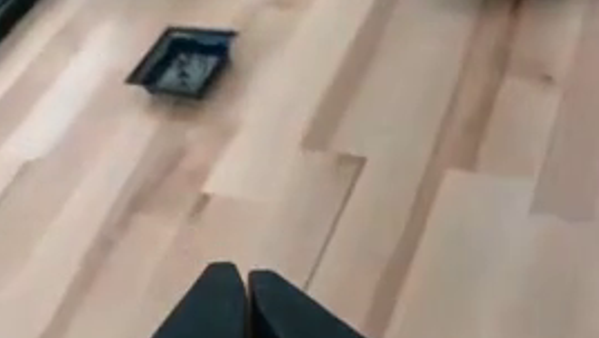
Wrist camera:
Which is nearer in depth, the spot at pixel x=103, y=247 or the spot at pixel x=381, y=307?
spot at pixel x=381, y=307
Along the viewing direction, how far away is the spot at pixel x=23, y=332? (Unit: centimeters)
38.3
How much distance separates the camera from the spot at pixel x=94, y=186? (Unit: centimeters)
45.0
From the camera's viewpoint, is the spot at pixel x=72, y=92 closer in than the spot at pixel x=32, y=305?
no
